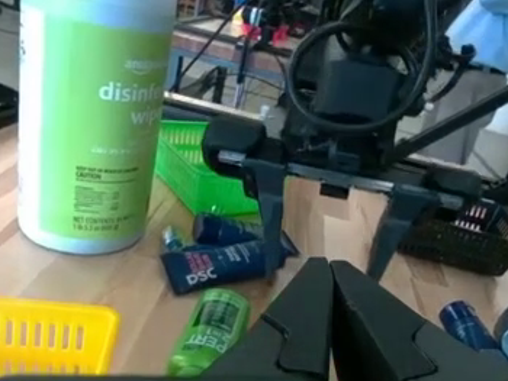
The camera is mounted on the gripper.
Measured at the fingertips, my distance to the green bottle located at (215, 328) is 22.2 cm.
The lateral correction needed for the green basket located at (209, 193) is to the left.
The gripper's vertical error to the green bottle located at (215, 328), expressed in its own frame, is 12.8 cm down.
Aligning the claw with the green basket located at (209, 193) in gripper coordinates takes 8.9 cm left and 9.8 cm down.
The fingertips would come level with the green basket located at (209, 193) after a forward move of 36.9 cm.
